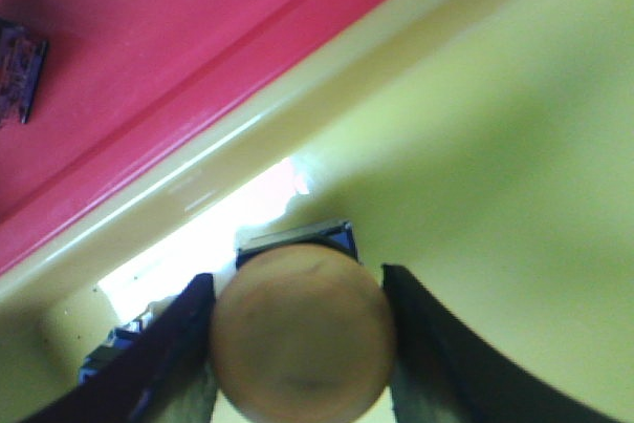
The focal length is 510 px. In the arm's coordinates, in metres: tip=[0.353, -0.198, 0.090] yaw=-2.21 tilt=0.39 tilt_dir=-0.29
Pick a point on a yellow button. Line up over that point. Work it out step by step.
Yellow button: pixel (305, 345)
Going straight down, the gripper lands at: (308, 311)
Error right in the image ≈ 0.003 m
Error up in the image ≈ 0.000 m
Image right, in the arm's axes = (cos(yaw), sin(yaw)) = (cos(-2.21), sin(-2.21)) = (-0.597, -0.803)
Image up, in the arm's axes = (-sin(yaw), cos(yaw)) = (0.803, -0.597)
Move = error right × image right + error up × image up = 0.003 × (-0.597, -0.803) + 0.000 × (0.803, -0.597) = (-0.002, -0.002) m
Target = tip + move = (0.353, -0.198) + (-0.002, -0.002) = (0.351, -0.200) m
Distance to move = √((-0.002)² + (-0.002)²) = 0.003 m
Lined up to begin with (within 0.02 m)? 0.003 < 0.02, so yes
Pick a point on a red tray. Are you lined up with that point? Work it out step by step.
Red tray: pixel (172, 35)
Going straight down, the gripper lands at: (308, 311)
Error right in the image ≈ -0.058 m
Error up in the image ≈ 0.083 m
Image right, in the arm's axes = (cos(yaw), sin(yaw)) = (cos(-2.21), sin(-2.21)) = (-0.597, -0.803)
Image up, in the arm's axes = (-sin(yaw), cos(yaw)) = (0.803, -0.597)
Move = error right × image right + error up × image up = -0.058 × (-0.597, -0.803) + 0.083 × (0.803, -0.597) = (0.101, -0.003) m
Target = tip + move = (0.353, -0.198) + (0.101, -0.003) = (0.454, -0.201) m
Distance to move = √(0.101² + (-0.003)²) = 0.101 m
Lined up (within 0.02 m)? 0.101 ≥ 0.02, so no
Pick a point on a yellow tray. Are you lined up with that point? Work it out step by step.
Yellow tray: pixel (508, 139)
Going straight down, the gripper lands at: (308, 311)
Error right in the image ≈ 0.060 m
Error up in the image ≈ 0.041 m
Image right, in the arm's axes = (cos(yaw), sin(yaw)) = (cos(-2.21), sin(-2.21)) = (-0.597, -0.803)
Image up, in the arm's axes = (-sin(yaw), cos(yaw)) = (0.803, -0.597)
Move = error right × image right + error up × image up = 0.060 × (-0.597, -0.803) + 0.041 × (0.803, -0.597) = (-0.003, -0.073) m
Target = tip + move = (0.353, -0.198) + (-0.003, -0.073) = (0.350, -0.271) m
Distance to move = √((-0.003)² + (-0.073)²) = 0.073 m
Lined up (within 0.02 m)? 0.073 ≥ 0.02, so no
